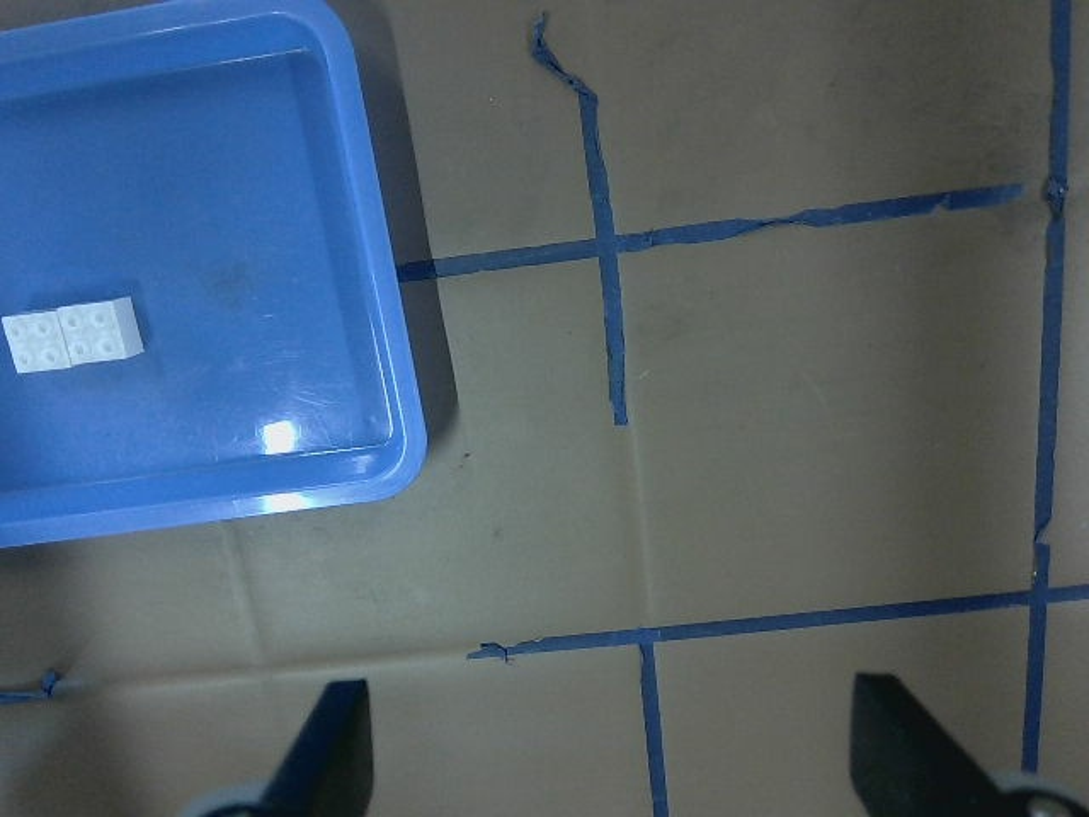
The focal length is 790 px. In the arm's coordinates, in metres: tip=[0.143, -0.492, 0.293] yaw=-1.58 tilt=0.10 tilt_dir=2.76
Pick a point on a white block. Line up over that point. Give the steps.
White block: pixel (36, 341)
Going straight down, the gripper lands at: (588, 405)
Gap right in the image ≈ -0.302 m
Gap up in the image ≈ 0.044 m
Image right, in the arm's axes = (cos(yaw), sin(yaw)) = (cos(-1.58), sin(-1.58)) = (-0.009, -1.000)
Image up, in the arm's axes = (-sin(yaw), cos(yaw)) = (1.000, -0.009)
Move = gap right × image right + gap up × image up = -0.302 × (-0.009, -1.000) + 0.044 × (1.000, -0.009) = (0.047, 0.302) m
Goal = tip + move = (0.143, -0.492) + (0.047, 0.302) = (0.190, -0.190) m
Length of the move = √(0.047² + 0.302²) = 0.306 m
Lined up before moving (within 0.02 m)? 0.306 ≥ 0.02, so no
